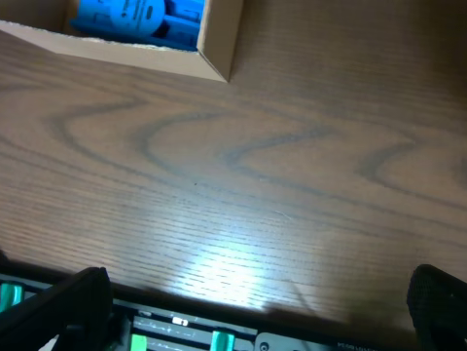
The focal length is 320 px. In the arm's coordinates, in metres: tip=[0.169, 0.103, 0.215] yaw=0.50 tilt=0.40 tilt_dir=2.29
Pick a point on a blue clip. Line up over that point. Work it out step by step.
Blue clip: pixel (155, 22)
Spot straight below the gripper: (278, 201)
Offset right in the picture ~ -0.115 m
Offset up in the picture ~ 0.169 m
Picture right, in the arm's axes = (cos(yaw), sin(yaw)) = (cos(0.50), sin(0.50)) = (0.878, 0.479)
Picture up, in the arm's axes = (-sin(yaw), cos(yaw)) = (-0.479, 0.878)
Move = offset right * picture right + offset up * picture up = -0.115 * (0.878, 0.479) + 0.169 * (-0.479, 0.878) = (-0.182, 0.093) m
Goal = tip + move = (0.169, 0.103) + (-0.182, 0.093) = (-0.013, 0.196) m
Distance to move = sqrt((-0.182)**2 + 0.093**2) = 0.204 m
Lined up already (within 0.02 m)? 0.204 >= 0.02, so no
